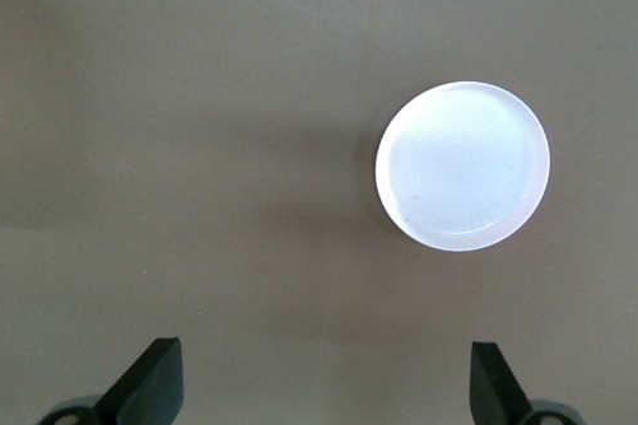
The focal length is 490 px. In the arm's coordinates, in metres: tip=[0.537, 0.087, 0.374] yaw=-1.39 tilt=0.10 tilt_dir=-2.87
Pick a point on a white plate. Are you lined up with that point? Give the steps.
White plate: at (462, 164)
Spot straight below the gripper: (346, 153)
Offset right in the image ≈ 0.126 m
Offset up in the image ≈ -0.015 m
Image right, in the arm's axes = (cos(yaw), sin(yaw)) = (cos(-1.39), sin(-1.39)) = (0.180, -0.984)
Image up, in the arm's axes = (-sin(yaw), cos(yaw)) = (0.984, 0.180)
Move = offset right × image right + offset up × image up = 0.126 × (0.180, -0.984) + (-0.015) × (0.984, 0.180) = (0.008, -0.127) m
Goal = tip + move = (0.537, 0.087) + (0.008, -0.127) = (0.545, -0.040) m
Length of the move = √(0.008² + (-0.127)²) = 0.127 m
Lined up (within 0.02 m)? 0.127 ≥ 0.02, so no
